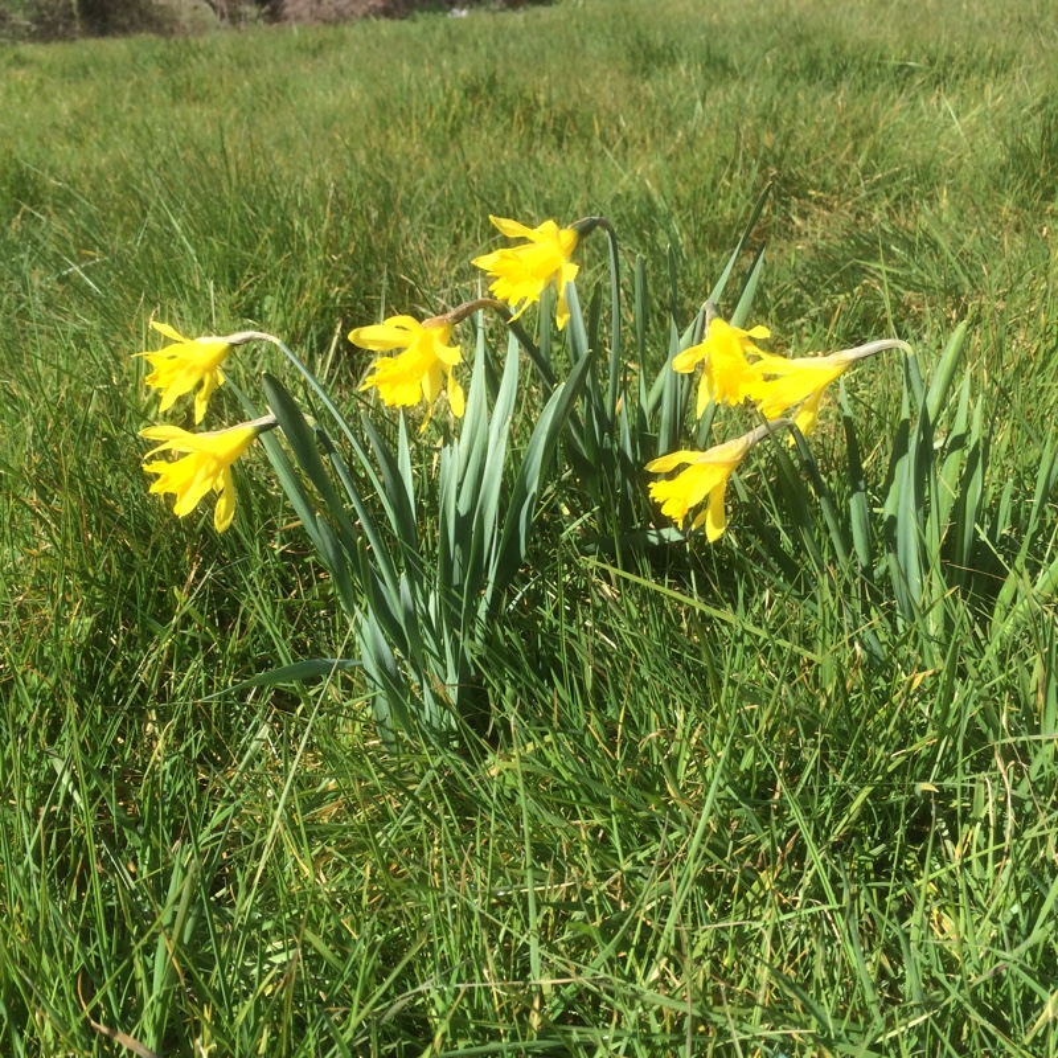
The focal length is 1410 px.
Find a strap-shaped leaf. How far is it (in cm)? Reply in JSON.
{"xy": [488, 495], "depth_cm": 72.6}
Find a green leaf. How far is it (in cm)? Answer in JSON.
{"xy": [532, 479], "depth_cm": 72.3}
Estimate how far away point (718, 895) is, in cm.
63.3
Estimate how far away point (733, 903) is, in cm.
62.9
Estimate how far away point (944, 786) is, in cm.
64.7
